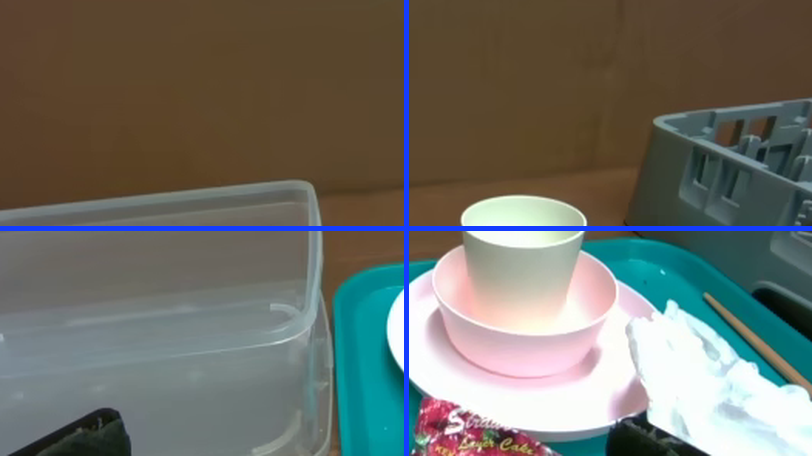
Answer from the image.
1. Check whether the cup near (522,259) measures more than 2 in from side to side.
yes
